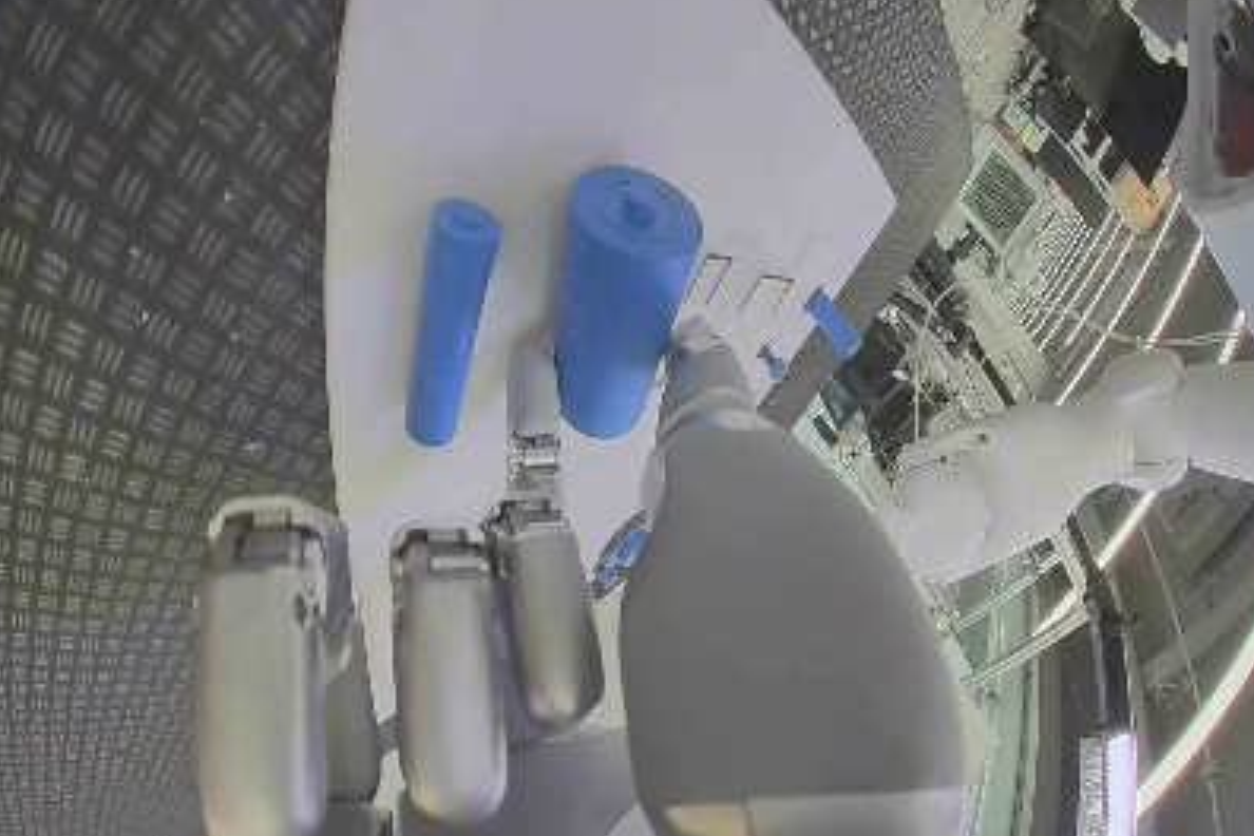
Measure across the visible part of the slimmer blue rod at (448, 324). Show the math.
Real span ≈ 4.9 cm
Opposite edges: (428, 445), (468, 205)
Apparent span = √((468 - 428)² + (445 - 205)²) = 243 px
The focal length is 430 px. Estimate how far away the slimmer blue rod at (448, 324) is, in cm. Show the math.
Depth = focal length · real span / apparent span = 430 · 4.9 / 243 = 8.7 cm
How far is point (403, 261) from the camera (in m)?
0.084
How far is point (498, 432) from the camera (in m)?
0.150
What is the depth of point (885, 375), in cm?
153.1
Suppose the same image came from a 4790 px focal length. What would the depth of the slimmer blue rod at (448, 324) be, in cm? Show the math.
Depth = focal length · real span / apparent span = 4790 · 4.9 / 243 = 96.6 cm
